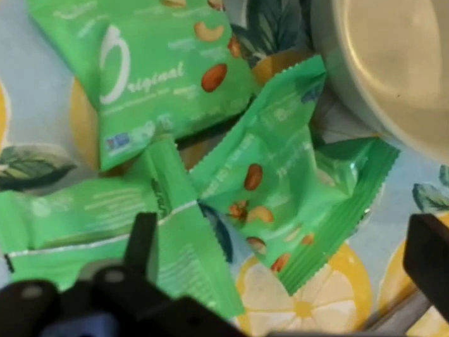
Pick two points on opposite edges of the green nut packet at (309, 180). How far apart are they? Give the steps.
Actual size ≈ 7.4 cm
Opposite edges: (245, 113), (353, 227)
Size in the image = √((353 − 245)² + (227 − 113)²) = 157 px
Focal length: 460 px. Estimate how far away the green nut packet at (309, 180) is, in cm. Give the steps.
Distance from the camera = focal length × actual size ÷ size in the image = 460 × 7.4 ÷ 157 = 21.7 cm
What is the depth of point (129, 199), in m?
0.203
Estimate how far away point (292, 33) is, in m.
0.236
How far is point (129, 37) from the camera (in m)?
0.199
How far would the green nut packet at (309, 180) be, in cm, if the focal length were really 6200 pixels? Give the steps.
Distance from the camera = focal length × actual size ÷ size in the image = 6200 × 7.4 ÷ 157 = 292.2 cm
